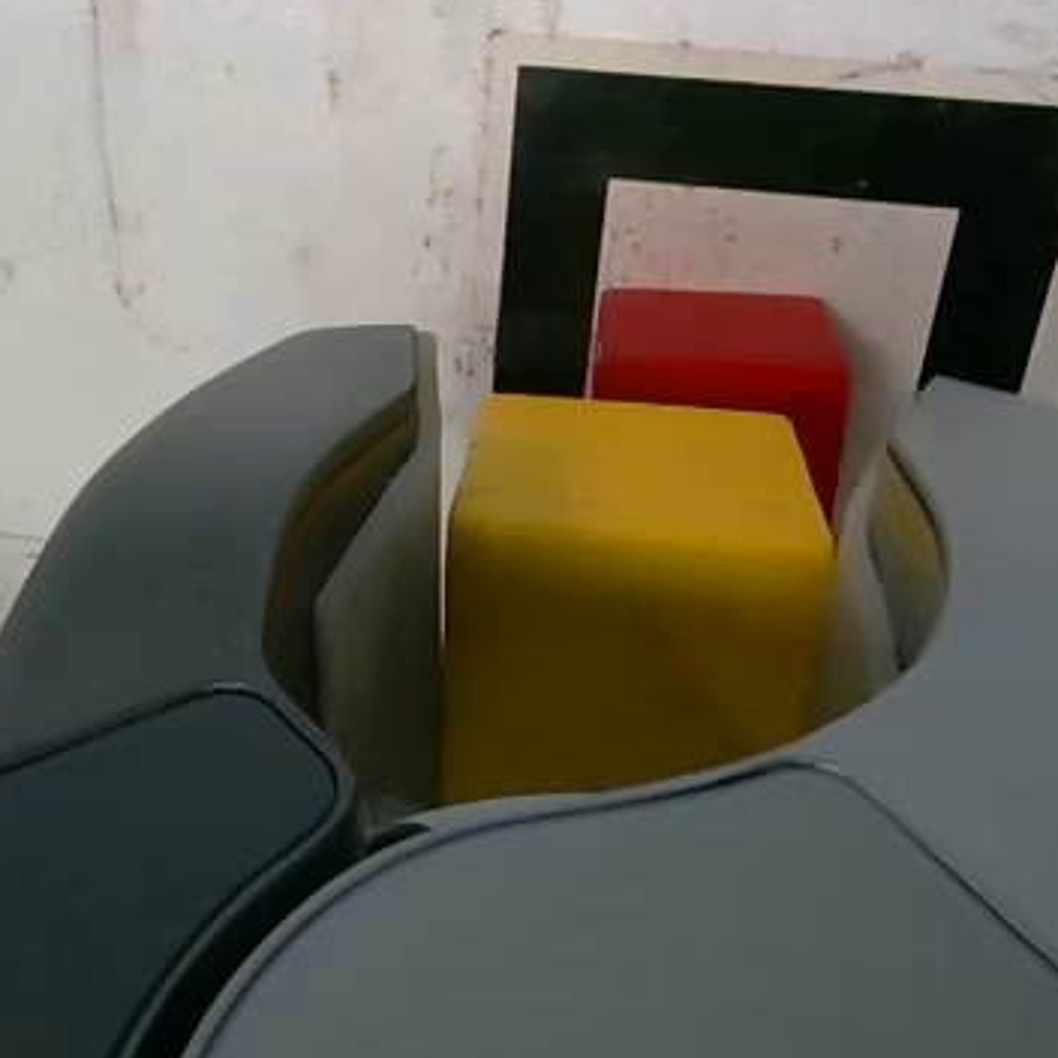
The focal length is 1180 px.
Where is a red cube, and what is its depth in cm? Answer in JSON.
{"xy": [677, 350], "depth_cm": 18.5}
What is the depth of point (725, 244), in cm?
21.2
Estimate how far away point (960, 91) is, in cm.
19.4
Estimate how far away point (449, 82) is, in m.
0.209
